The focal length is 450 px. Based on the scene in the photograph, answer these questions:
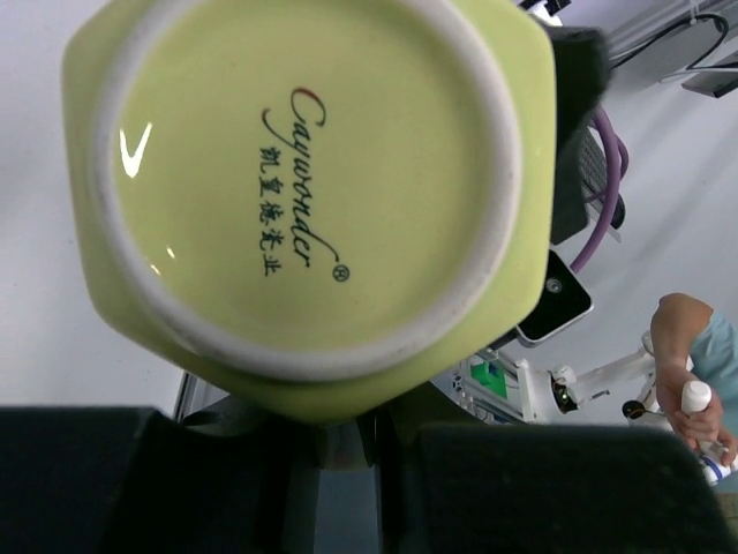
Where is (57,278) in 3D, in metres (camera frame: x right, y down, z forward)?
(-0.267, -0.001, 0.384)

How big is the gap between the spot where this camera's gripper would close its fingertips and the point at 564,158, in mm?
97

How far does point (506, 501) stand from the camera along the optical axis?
0.099ft

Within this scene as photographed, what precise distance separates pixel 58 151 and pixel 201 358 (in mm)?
462

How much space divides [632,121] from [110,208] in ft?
3.457

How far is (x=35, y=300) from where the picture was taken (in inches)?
14.40

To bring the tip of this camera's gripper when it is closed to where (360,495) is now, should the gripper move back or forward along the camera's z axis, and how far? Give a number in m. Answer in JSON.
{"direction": "forward", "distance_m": 0.417}

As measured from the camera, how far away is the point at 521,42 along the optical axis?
0.074 meters

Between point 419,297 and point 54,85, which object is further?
point 54,85

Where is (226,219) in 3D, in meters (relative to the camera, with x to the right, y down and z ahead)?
(-0.022, -0.009, 0.070)

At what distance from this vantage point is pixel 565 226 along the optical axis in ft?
0.693

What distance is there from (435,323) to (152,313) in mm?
42

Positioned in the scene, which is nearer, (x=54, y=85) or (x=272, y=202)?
(x=272, y=202)

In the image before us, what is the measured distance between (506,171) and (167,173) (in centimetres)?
5.4

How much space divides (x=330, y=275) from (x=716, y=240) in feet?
4.534

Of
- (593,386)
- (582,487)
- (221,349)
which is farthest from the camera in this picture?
(593,386)

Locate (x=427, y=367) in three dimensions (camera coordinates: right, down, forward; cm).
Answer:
(1.0, 1.4, 7.5)

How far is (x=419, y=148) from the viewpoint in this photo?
0.239ft

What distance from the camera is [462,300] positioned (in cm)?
7.0

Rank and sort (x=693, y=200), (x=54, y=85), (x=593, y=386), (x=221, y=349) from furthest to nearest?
(x=693, y=200), (x=593, y=386), (x=54, y=85), (x=221, y=349)

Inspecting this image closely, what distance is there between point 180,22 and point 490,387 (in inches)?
38.77

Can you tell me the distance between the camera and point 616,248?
1.149 meters

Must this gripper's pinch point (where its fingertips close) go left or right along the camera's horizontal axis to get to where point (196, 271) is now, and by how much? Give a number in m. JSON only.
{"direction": "left", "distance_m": 0.020}

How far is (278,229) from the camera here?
7.0 cm

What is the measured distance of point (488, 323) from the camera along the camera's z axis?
7.7 cm

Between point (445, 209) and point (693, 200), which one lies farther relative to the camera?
point (693, 200)

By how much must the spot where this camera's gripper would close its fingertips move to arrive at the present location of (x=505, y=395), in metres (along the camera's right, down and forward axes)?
(0.315, 0.240, 0.856)
